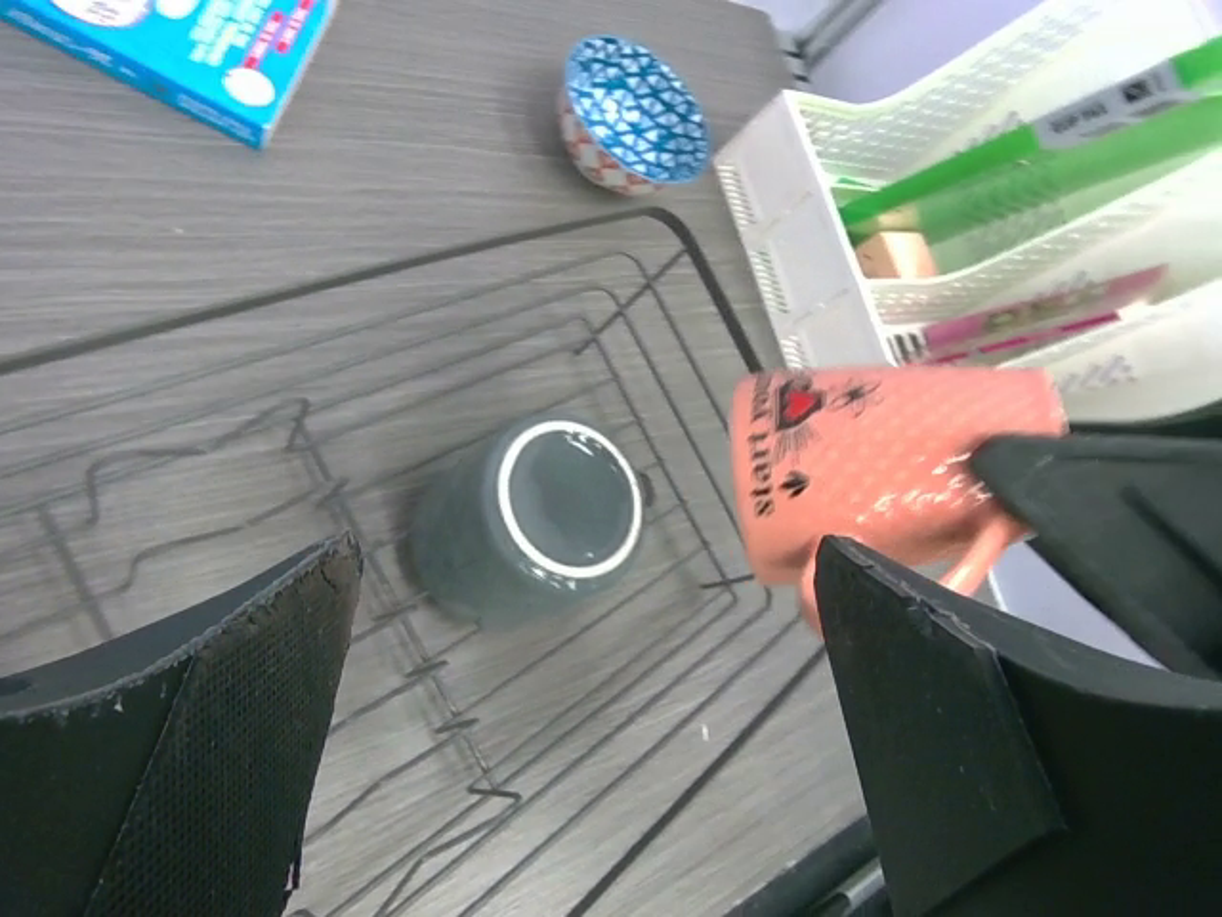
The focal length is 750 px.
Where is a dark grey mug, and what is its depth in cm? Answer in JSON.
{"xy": [527, 526], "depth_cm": 31.0}
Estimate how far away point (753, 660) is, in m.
0.493
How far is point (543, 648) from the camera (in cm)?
41.7
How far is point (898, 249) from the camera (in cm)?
62.7
